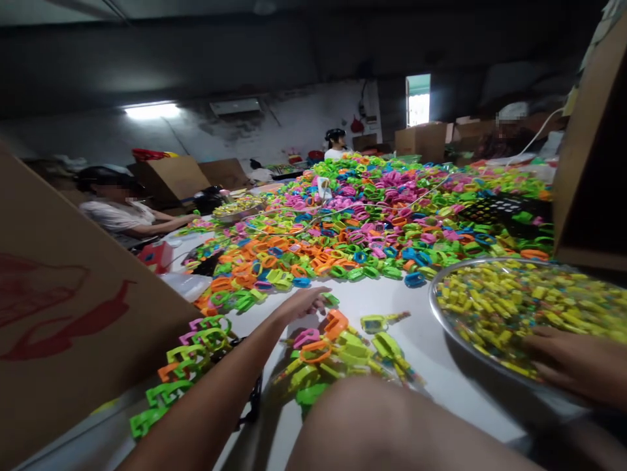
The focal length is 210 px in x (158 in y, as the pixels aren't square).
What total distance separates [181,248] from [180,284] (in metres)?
0.708

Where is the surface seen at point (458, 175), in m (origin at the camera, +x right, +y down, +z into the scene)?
(0.677, -0.368, 0.863)

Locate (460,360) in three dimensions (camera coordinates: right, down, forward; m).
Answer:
(0.266, 0.299, 0.332)

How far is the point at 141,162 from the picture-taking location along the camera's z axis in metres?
2.639

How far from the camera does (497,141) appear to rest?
159.8cm

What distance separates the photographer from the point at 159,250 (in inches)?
48.26

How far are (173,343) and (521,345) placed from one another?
0.626 metres

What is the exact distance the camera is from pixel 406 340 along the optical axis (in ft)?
1.314

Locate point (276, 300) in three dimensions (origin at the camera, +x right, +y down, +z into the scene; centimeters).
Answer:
(-10.5, 26.4, 65.5)

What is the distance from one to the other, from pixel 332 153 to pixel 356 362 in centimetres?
286.6

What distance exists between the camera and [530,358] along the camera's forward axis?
0.859ft

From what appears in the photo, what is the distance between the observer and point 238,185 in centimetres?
501.1

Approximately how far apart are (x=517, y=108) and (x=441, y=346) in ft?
7.539

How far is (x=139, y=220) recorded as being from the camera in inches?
74.68

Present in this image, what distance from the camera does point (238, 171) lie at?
4.742m

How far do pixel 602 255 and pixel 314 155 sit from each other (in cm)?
578.9

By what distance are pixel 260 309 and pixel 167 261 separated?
76.6 centimetres

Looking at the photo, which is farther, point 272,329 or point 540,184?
point 540,184

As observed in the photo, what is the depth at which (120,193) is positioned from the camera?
1785 mm
